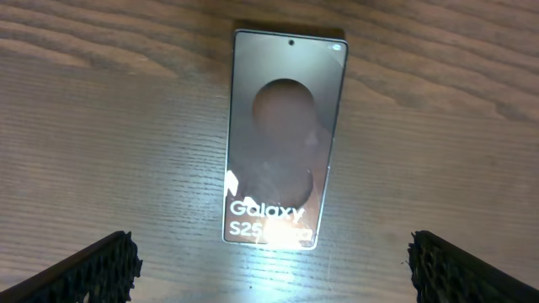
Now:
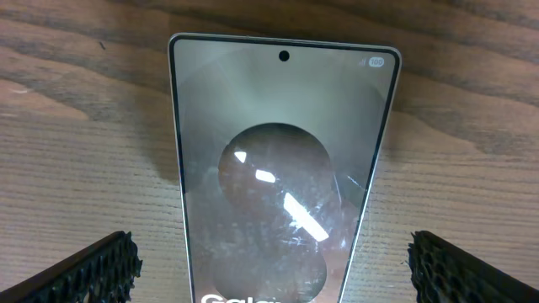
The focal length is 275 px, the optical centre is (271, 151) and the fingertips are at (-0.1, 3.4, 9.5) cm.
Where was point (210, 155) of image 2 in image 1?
[247, 98]
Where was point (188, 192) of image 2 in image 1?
[232, 123]
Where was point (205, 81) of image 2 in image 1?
[250, 55]
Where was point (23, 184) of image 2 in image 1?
[128, 120]
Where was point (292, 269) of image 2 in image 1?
[291, 180]
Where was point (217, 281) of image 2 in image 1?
[243, 188]
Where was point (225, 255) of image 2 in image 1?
[250, 167]
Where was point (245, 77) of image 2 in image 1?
[270, 53]
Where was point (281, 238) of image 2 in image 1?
[286, 154]
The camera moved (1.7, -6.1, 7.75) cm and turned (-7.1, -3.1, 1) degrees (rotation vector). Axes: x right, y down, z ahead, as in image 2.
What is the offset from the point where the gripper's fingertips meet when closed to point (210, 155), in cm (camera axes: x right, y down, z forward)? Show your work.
In image 1: (247, 98)
Lens distortion: small
Without the rotation = (247, 98) rotated by (7.1, 3.1, -1) degrees = (260, 62)
Disparity in y = 62 - 155 = -93 px
Pixels from centre = 62 - 151 = -89 px
Depth = (focal length × move down - pixels from centre × move ahead) / disparity = (275 × (-6.1) - (-89) × 7.75) / (-93) = (-1677.5 - (-689.75)) / (-93) = -987.75 / (-93) = 10.6 cm
Right of the camera = (x - centre x) × depth / focal length = (210 - 271) × 10.6 / 275 = -2.4 cm
Down from the camera = (y - centre y) × depth / focal length = (155 - 151) × 10.6 / 275 = 0.2 cm
From the fingertips = (right, down, depth) - fingertips = (-2.4, 0.2, 10.6) - (-0.1, 3.4, 9.5) = (-2.3, -3.2, 1.1) cm
If I closed now, would that point be between the fingertips? no
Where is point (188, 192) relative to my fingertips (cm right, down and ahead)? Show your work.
In image 1: (232, 123)
Lens distortion: small
Without the rotation = (232, 123) rotated by (7.1, 3.1, -1) degrees = (246, 89)
Disparity in y = 89 - 192 = -103 px
Pixels from centre = 89 - 151 = -62 px
Depth = (focal length × move down - pixels from centre × move ahead) / disparity = (275 × (-6.1) - (-62) × 7.75) / (-103) = (-1677.5 - (-480.5)) / (-103) = -1197 / (-103) = 11.6 cm
Right of the camera = (x - centre x) × depth / focal length = (188 - 271) × 11.6 / 275 = -3.5 cm
Down from the camera = (y - centre y) × depth / focal length = (192 - 151) × 11.6 / 275 = 1.7 cm
From the fingertips = (right, down, depth) - fingertips = (-3.5, 1.7, 11.6) - (-0.1, 3.4, 9.5) = (-3.4, -1.7, 2.1) cm
If I closed now, would that point be between the fingertips? no
